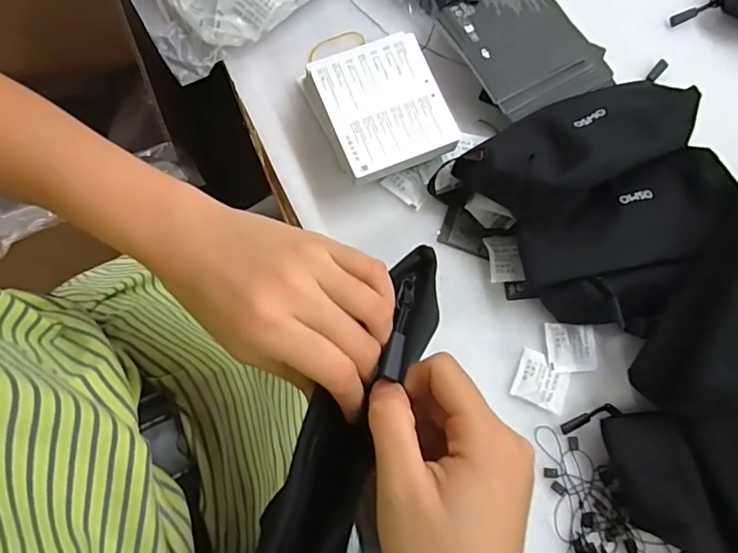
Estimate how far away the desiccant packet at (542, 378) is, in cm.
39.0
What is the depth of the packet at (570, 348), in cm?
39.7
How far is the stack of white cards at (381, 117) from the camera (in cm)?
41.1
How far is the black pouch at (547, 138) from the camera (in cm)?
39.5
